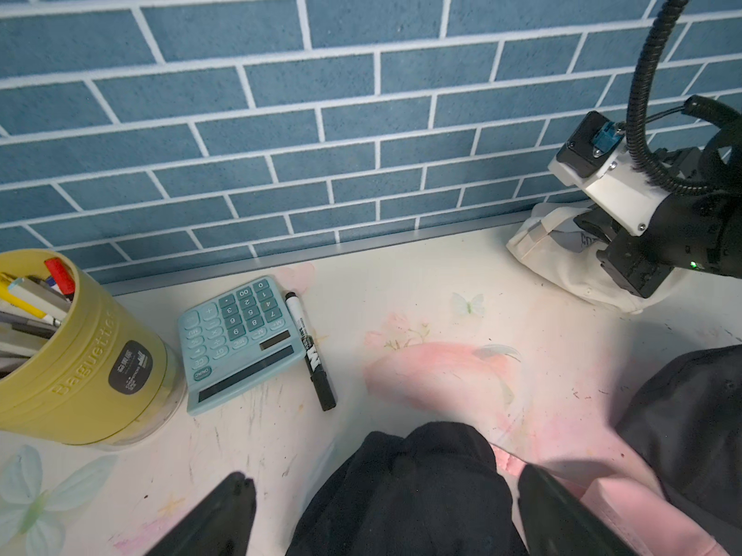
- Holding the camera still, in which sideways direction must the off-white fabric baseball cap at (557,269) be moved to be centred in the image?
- left
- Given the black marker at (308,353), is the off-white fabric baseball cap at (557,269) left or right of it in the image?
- right
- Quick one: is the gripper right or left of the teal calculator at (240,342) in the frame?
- right
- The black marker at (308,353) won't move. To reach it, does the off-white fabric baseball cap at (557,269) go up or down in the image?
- down
